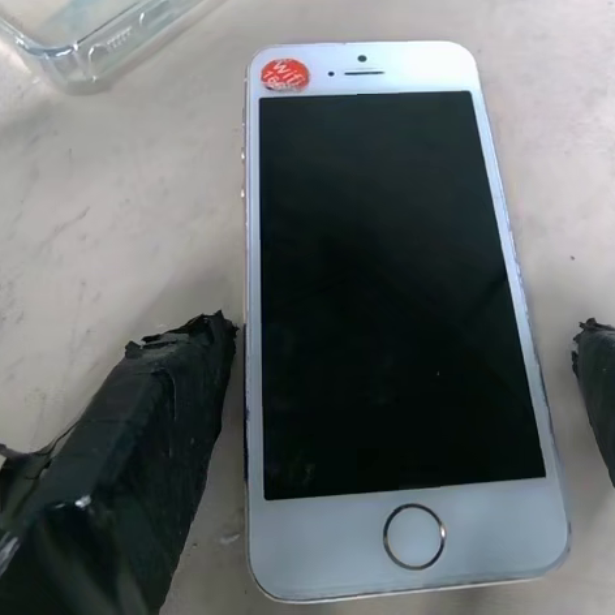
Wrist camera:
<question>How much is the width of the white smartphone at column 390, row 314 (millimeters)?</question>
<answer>56 mm</answer>
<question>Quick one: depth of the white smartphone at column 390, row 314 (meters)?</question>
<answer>0.099 m</answer>
